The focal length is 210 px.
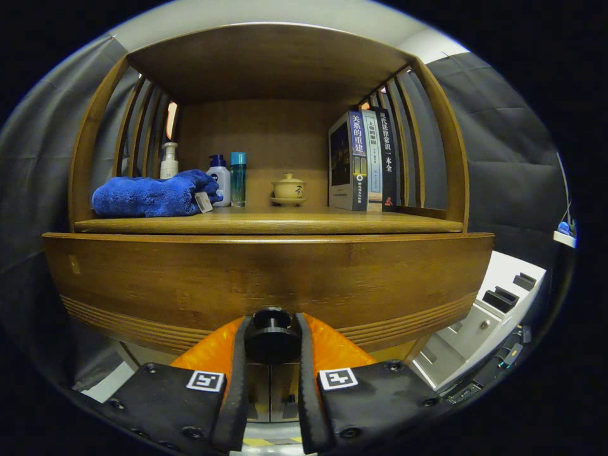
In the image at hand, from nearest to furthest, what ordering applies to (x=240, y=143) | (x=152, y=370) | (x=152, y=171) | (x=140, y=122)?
(x=152, y=370)
(x=140, y=122)
(x=152, y=171)
(x=240, y=143)

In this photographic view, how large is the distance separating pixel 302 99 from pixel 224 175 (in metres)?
0.353

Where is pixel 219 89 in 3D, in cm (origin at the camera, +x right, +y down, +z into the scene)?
(-20.2, -42.8, 39.7)

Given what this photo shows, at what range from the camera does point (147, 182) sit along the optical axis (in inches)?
7.91

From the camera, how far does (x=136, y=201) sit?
0.621 feet

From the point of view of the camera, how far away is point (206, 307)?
0.456 ft

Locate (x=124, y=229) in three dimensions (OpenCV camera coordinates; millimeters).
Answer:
(-169, -1, 143)

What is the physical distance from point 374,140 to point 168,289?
1.451 feet

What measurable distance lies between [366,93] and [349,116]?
18.5 centimetres

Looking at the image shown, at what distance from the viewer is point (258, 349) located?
100mm

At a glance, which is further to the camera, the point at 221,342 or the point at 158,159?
the point at 158,159

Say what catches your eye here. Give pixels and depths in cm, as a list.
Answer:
- folded blue towel [149,194]: 19.4 cm
- drawer [268,281]: 14.5 cm
- small lidded cup [289,187]: 47.4 cm

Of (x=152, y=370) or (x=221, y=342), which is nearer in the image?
(x=152, y=370)

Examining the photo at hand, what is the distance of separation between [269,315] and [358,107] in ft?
2.179

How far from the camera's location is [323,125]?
53.0cm

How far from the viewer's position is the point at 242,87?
15.84 inches

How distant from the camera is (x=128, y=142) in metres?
0.278

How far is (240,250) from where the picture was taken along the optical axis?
0.456 ft
